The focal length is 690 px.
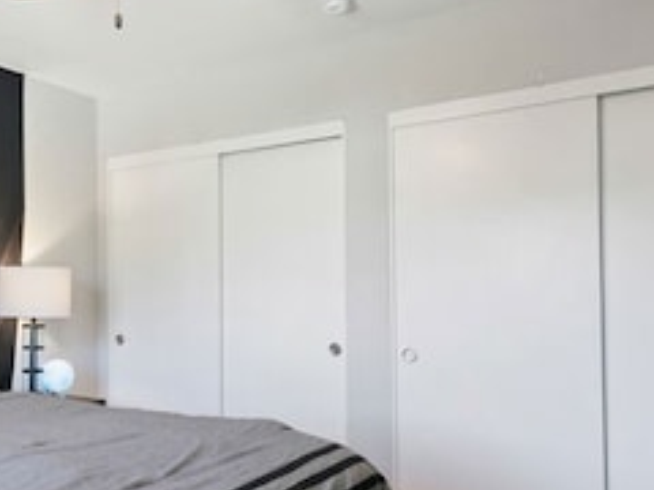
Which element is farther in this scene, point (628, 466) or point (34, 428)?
point (628, 466)

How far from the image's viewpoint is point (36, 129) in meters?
3.72

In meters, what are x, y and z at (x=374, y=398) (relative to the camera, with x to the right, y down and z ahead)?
(0.18, 0.73, 3.44)

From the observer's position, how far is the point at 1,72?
3.49 m

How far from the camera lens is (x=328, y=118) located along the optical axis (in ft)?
11.7

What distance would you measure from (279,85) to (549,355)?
70.1 inches

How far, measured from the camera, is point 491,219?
327 centimetres

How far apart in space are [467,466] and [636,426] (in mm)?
644

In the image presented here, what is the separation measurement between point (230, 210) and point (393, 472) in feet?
5.05

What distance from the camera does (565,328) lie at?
315 centimetres

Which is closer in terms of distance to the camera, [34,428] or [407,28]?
[34,428]

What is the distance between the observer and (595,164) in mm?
3138

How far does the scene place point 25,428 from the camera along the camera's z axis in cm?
186

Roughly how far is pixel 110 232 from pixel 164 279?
50cm

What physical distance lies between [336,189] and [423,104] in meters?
0.56

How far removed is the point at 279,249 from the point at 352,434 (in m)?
0.98

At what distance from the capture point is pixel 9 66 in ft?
11.5

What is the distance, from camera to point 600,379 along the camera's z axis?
311cm

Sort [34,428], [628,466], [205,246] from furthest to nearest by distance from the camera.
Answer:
[205,246]
[628,466]
[34,428]

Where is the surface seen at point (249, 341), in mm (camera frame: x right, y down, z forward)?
(-445, 521, 3742)

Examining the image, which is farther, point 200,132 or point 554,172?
point 200,132

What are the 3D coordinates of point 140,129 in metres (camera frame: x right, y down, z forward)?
(-1.14, -0.70, 4.05)

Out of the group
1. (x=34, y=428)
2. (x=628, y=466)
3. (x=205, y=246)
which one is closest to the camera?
(x=34, y=428)
